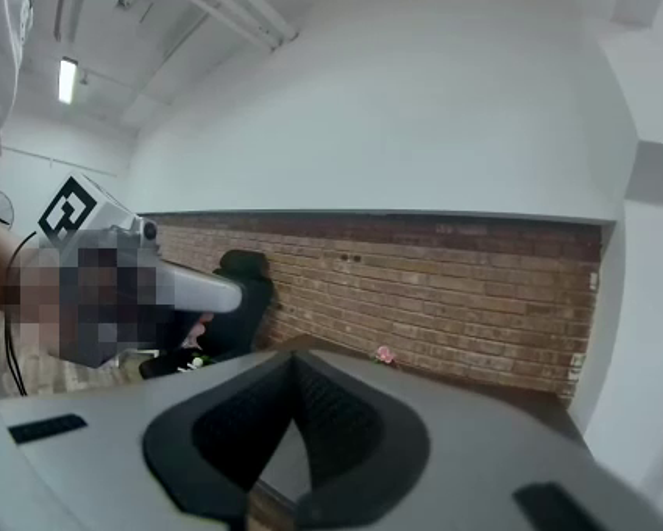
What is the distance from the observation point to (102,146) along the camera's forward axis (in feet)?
9.329

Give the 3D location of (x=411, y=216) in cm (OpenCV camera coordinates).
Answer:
(37.1, -22.0, 106.8)

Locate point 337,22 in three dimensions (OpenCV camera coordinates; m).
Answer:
(0.113, -1.615, 1.122)

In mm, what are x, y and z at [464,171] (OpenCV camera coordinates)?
(525, -350, 833)

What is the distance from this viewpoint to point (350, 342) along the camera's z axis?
119.5 centimetres

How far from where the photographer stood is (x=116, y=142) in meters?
3.046

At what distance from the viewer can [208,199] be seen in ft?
5.605

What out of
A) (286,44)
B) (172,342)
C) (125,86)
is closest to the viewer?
(172,342)

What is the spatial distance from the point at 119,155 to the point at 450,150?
5392 millimetres

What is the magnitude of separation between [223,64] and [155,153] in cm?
174.5

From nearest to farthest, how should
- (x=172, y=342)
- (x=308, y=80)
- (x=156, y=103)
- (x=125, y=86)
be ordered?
(x=172, y=342), (x=308, y=80), (x=125, y=86), (x=156, y=103)

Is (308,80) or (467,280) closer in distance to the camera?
(467,280)

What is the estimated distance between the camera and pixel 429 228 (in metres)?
1.026

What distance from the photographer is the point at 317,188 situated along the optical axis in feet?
3.830

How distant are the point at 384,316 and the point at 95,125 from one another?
5631 millimetres

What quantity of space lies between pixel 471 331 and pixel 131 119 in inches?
216.46

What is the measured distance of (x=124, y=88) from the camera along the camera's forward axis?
2047mm

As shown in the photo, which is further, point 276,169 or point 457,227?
point 276,169

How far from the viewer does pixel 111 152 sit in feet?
9.913

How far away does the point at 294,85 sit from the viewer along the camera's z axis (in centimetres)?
129.0

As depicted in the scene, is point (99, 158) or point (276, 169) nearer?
point (276, 169)

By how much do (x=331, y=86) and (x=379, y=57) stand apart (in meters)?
0.320

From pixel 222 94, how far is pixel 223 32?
69.3cm
